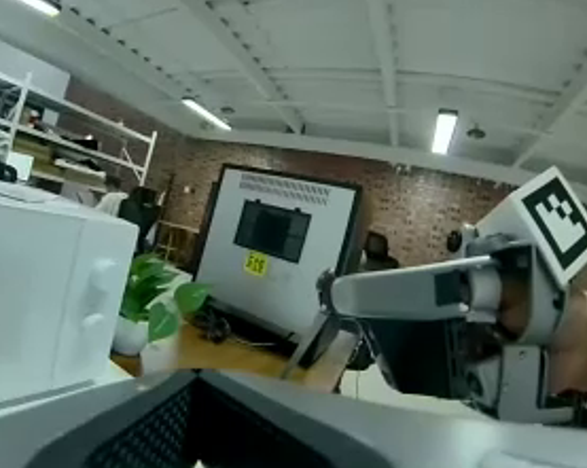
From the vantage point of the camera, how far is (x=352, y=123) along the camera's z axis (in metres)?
4.693

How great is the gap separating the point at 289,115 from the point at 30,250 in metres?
4.670

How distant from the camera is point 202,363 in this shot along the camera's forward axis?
0.660m

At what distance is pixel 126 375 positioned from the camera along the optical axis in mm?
450

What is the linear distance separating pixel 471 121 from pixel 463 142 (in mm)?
655

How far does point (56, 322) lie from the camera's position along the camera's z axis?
0.298 meters

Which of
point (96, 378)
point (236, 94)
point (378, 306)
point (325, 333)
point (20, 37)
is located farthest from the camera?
point (236, 94)

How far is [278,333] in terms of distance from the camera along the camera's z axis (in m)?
0.857

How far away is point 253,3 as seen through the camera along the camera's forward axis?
2402 mm

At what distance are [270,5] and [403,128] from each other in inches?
106.79

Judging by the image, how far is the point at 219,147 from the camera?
523.9cm

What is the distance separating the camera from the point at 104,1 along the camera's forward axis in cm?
232.5

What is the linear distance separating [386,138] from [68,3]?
4473 millimetres

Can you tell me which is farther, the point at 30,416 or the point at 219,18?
the point at 219,18

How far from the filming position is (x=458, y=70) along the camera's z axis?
9.473 feet

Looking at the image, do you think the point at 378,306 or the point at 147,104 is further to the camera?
the point at 147,104

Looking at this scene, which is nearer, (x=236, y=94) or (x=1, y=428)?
(x=1, y=428)

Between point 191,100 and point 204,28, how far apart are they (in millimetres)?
1458

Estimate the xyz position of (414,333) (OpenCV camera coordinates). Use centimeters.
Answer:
(8.8, 7.0, 23.3)

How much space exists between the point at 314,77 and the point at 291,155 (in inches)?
64.91

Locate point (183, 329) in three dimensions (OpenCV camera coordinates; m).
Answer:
(-0.283, 0.261, 0.806)

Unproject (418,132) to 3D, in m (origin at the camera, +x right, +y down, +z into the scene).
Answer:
(1.804, -1.390, 4.551)

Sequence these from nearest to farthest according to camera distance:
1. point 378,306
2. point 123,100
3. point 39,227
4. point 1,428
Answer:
point 1,428
point 378,306
point 39,227
point 123,100
